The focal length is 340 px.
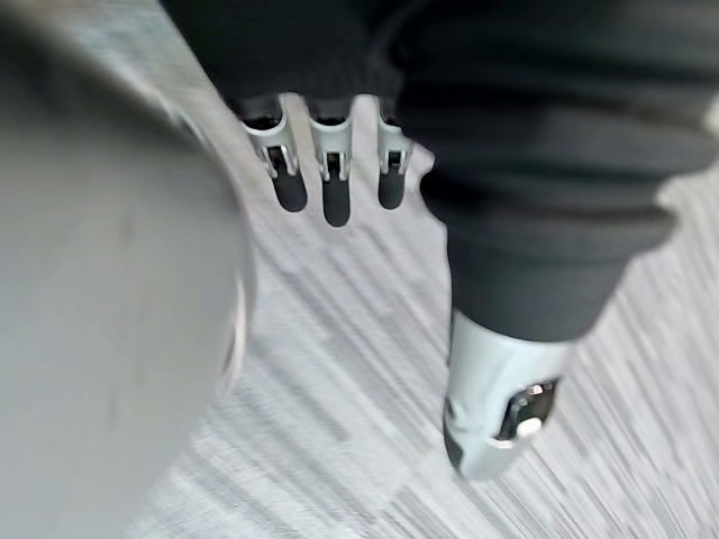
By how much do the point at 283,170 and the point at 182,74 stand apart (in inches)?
19.82

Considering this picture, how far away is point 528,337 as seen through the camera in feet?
0.200

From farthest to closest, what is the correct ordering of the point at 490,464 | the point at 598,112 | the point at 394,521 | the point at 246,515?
the point at 394,521 → the point at 246,515 → the point at 490,464 → the point at 598,112

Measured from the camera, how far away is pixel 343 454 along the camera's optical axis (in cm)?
63.2

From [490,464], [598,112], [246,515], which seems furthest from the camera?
[246,515]

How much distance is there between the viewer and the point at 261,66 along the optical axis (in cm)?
7.2

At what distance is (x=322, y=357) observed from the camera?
61.4 cm

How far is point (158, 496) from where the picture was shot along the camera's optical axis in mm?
504

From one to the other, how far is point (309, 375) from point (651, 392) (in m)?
1.096

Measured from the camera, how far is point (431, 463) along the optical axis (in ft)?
2.358

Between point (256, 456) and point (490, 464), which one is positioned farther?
point (256, 456)

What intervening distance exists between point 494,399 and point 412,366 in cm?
64.6

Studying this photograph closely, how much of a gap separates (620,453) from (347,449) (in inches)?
34.42

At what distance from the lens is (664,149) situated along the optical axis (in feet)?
0.165

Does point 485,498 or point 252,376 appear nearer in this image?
point 252,376

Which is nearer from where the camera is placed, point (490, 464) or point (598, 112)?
point (598, 112)

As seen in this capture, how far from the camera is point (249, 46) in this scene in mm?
68

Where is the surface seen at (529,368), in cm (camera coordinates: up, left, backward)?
(-1.7, -3.0, -6.3)

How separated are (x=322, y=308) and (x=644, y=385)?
3.463 feet

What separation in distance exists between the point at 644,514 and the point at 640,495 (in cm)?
7.3

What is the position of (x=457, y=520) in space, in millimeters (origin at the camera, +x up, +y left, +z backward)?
(-531, -194, -748)

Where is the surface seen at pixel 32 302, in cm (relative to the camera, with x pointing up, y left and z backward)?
(-1.1, 14.8, -14.9)

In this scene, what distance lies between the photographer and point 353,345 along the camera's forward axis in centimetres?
63.9
